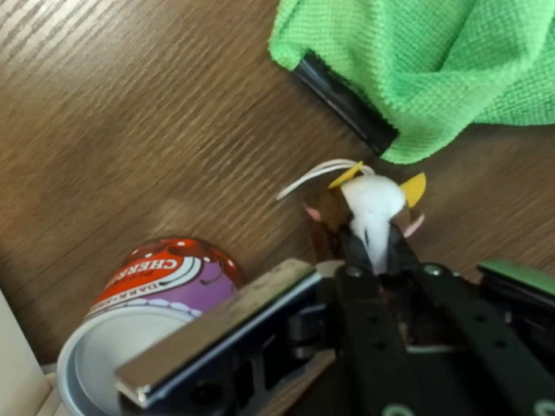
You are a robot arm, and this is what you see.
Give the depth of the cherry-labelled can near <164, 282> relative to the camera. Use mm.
About 165 millimeters.
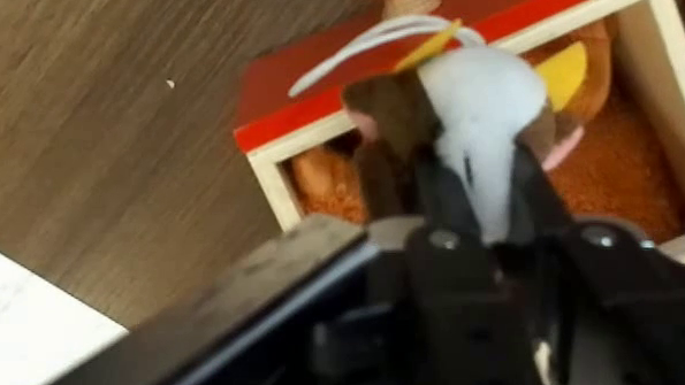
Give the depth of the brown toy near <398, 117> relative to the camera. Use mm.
About 171 millimeters.
